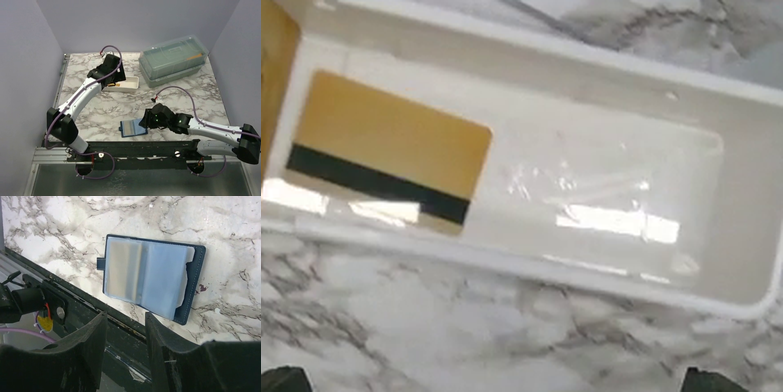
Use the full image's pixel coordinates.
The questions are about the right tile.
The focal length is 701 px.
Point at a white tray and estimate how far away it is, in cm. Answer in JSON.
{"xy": [732, 246], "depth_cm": 33.5}
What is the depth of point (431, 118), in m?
0.325
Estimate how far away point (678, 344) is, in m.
0.360
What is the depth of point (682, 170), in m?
0.348
